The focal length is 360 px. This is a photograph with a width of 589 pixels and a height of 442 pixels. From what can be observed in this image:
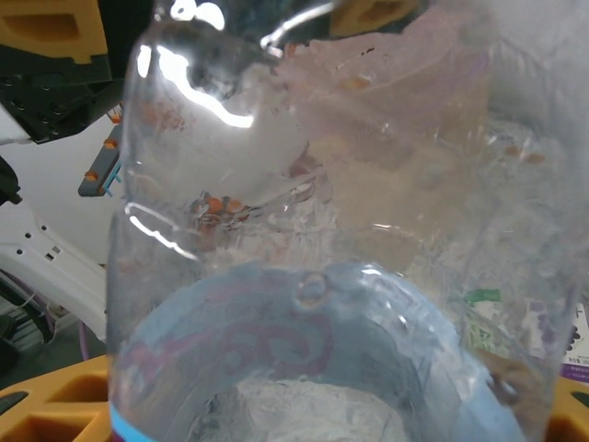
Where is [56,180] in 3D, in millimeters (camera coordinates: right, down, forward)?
(-458, -77, 689)

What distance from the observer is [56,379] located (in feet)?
0.23

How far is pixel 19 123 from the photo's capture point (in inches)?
8.30

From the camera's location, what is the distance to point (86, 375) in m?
0.07

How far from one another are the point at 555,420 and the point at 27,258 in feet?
1.45

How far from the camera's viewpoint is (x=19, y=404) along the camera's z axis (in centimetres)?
6.1

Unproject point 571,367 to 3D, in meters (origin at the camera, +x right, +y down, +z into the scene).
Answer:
(0.276, 0.148, 0.359)

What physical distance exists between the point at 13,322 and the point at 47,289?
14.78 inches

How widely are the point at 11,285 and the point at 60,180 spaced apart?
0.685 ft

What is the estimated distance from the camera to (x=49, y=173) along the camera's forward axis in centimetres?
67.9

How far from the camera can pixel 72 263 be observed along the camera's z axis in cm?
40.1

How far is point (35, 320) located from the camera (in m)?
0.63

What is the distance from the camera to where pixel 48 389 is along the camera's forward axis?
0.07 metres

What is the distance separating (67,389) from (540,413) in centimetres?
8.3

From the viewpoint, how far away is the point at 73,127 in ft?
0.68

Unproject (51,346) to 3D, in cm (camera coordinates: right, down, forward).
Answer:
(-43.0, 22.2, 63.1)
